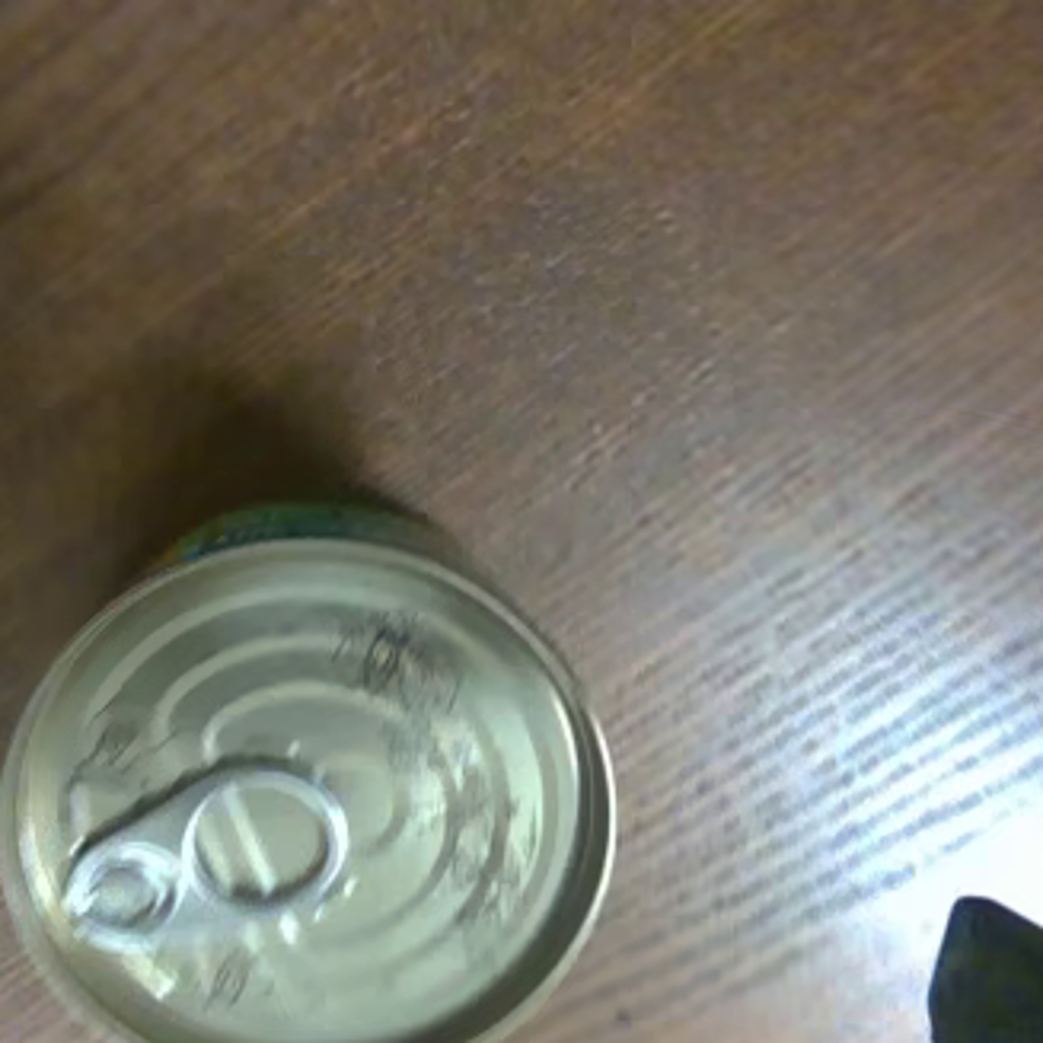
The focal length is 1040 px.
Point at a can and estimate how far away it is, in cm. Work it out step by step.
Pixel: (304, 808)
Edges: (95, 1025), (517, 617)
Size in the image = √((517 − 95)² + (1025 − 617)²) = 587 px
Actual size ≈ 7.4 cm
Depth = focal length × actual size / size in the image = 1040 × 7.4 / 587 = 13.1 cm
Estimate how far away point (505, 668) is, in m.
0.13
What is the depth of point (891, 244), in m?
0.15
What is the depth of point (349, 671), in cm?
12.4
